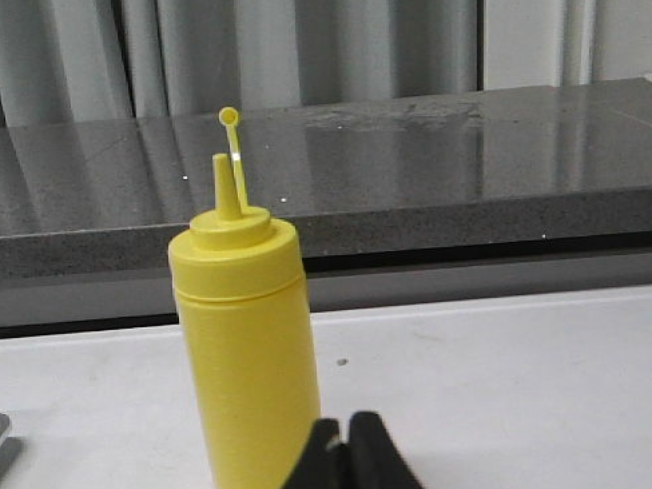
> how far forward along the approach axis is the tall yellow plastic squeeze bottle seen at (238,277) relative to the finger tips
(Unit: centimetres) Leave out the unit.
17.3
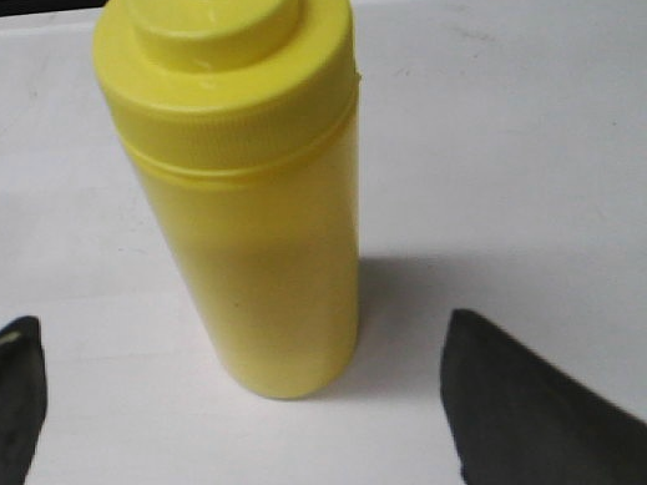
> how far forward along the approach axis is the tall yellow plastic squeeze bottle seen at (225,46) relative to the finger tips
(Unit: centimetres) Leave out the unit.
3.2
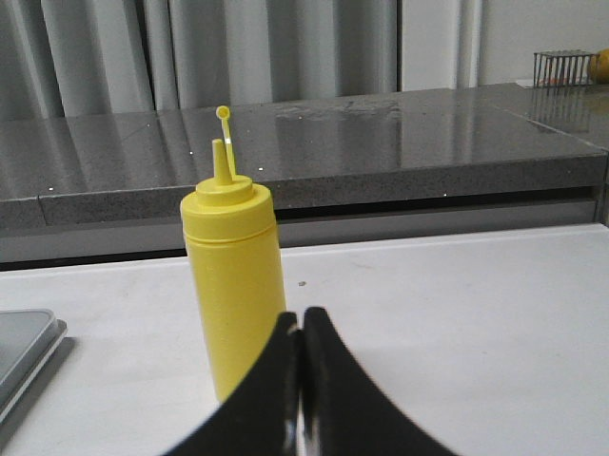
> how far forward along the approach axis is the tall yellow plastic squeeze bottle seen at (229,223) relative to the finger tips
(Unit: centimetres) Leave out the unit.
17.4
